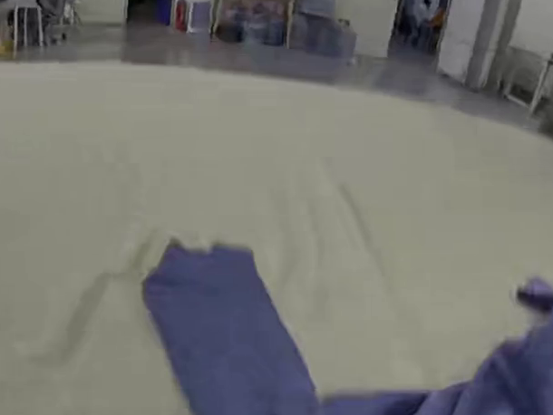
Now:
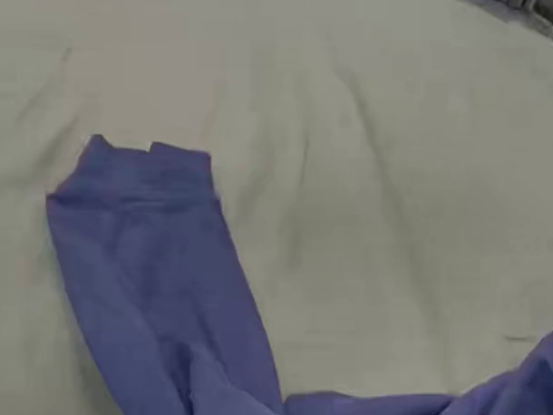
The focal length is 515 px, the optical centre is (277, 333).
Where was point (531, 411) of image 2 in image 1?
[490, 394]
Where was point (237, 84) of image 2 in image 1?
[261, 200]
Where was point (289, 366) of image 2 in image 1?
[321, 382]
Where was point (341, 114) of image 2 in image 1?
[341, 216]
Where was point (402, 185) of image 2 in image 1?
[390, 263]
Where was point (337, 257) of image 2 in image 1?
[348, 313]
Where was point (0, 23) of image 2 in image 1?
[65, 155]
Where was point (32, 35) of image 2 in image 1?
[95, 166]
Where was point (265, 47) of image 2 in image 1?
[276, 168]
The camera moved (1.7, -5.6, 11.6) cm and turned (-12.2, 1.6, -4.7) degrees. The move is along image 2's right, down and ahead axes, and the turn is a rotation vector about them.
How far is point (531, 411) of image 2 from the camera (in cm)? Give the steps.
Match in image 1: (490, 394)
Lens distortion: too large to triangulate
Depth ≈ 22.4 cm
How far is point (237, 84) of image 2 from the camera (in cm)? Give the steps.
Match in image 1: (261, 200)
Lens distortion: too large to triangulate
Depth ≈ 39.5 cm
